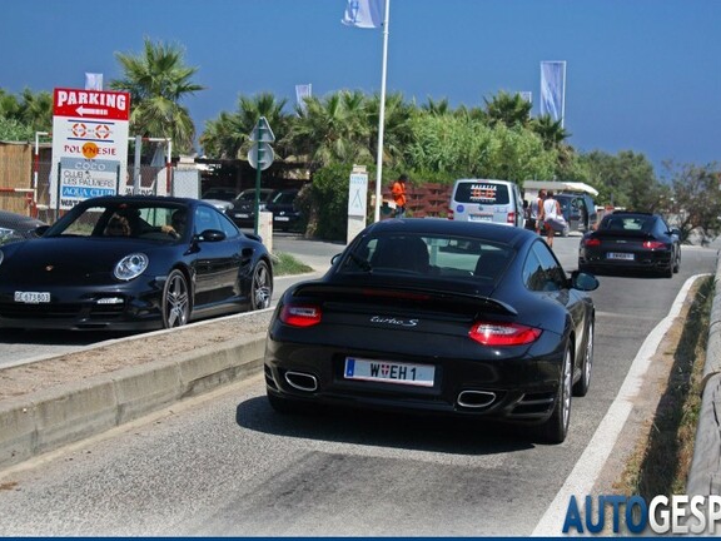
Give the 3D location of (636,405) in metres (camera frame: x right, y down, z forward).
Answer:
(2.19, 1.07, 9.21)

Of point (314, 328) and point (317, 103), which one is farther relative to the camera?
point (317, 103)

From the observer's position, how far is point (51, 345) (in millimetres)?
10908

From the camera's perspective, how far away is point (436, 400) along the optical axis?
704 centimetres

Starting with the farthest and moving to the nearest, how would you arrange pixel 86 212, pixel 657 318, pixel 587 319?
pixel 657 318 > pixel 86 212 > pixel 587 319

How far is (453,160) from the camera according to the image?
4875 centimetres

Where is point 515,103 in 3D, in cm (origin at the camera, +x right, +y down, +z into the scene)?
(839, -907, 6306)

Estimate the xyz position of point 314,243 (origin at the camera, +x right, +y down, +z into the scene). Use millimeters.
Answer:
(-1297, -764, 33044)

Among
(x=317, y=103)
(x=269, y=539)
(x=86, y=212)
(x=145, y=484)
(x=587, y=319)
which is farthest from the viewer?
(x=317, y=103)

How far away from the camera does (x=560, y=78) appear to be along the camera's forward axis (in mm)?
65530

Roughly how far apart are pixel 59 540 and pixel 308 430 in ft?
8.97

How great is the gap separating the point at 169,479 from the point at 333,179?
1118 inches

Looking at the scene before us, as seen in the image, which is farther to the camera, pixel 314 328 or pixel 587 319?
pixel 587 319

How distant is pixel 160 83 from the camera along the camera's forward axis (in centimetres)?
4112

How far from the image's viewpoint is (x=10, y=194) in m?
28.4

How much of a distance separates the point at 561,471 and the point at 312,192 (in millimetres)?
29444

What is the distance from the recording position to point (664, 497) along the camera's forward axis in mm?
5737

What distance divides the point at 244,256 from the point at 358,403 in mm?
6280

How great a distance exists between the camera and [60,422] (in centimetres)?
698

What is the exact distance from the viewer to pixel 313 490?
618cm

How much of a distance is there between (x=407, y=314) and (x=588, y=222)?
142 feet

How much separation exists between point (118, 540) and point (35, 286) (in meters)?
5.75

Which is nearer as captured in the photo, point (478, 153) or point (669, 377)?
point (669, 377)
